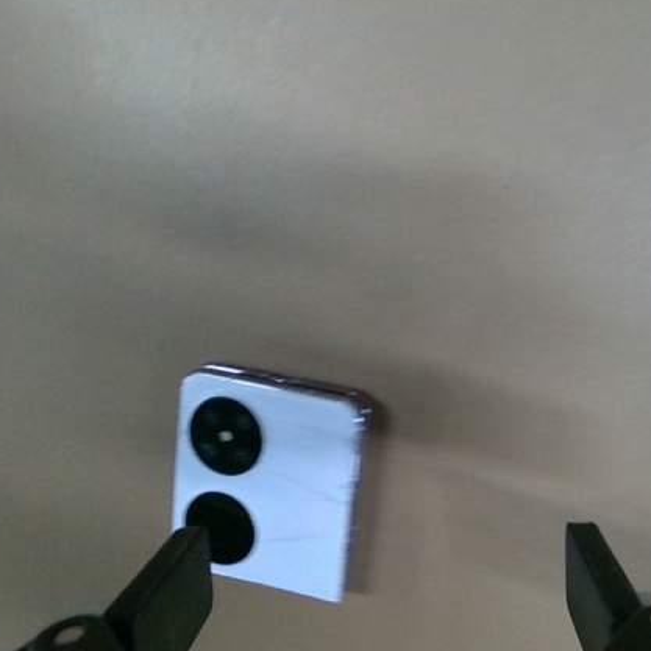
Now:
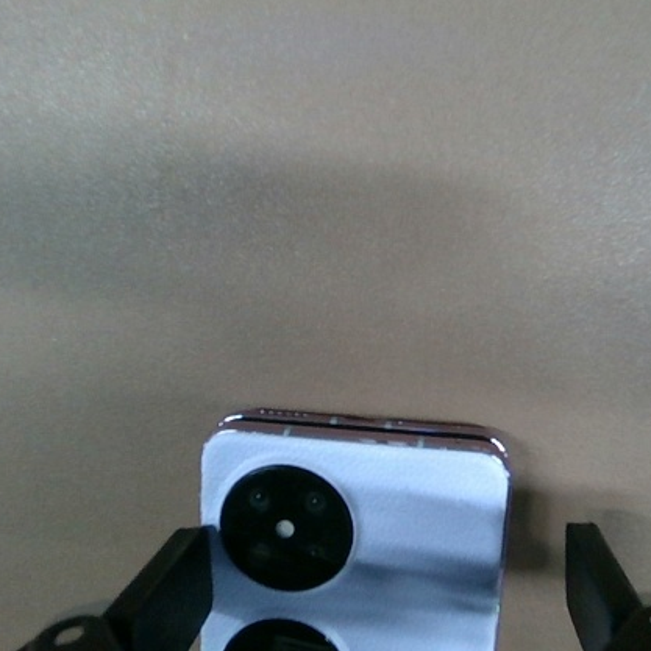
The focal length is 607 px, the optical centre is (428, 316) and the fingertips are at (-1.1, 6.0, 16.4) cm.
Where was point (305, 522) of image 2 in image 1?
[237, 434]
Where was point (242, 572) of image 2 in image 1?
[197, 459]
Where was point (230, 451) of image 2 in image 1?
[198, 385]
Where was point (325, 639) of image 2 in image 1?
[243, 507]
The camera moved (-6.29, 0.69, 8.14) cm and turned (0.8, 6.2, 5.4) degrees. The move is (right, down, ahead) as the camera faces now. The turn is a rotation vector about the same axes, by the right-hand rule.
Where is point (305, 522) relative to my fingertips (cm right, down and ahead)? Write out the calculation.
Same point in image 1: (237, 434)
Lens distortion: small
With the camera's turn undone = (237, 434) rotated by (-0.8, -6.2, -5.4) degrees = (174, 469)
Disparity in x = 174 − 305 = -131 px
Pixels from centre = 174 − 428 = -254 px
Depth = (focal length × move right − pixels from centre × move ahead) / disparity = (607 × (-6.29) − (-254) × 8.14) / (-131) = (-3818.03 − (-2067.56)) / (-131) = -1750.47 / (-131) = 13.4 cm
Right of the camera = (x − centre x) × depth / focal length = (305 − 428) × 13.4 / 607 = -2.7 cm
Down from the camera = (y − centre y) × depth / focal length = (522 − 316) × 13.4 / 607 = 4.5 cm
From the fingertips = (right, down, depth) − fingertips = (-2.7, 4.5, 13.4) − (-1.1, 6.0, 16.4) = (-1.6, -1.5, -3.0) cm
If I closed now, would that point be between the fingertips? maybe
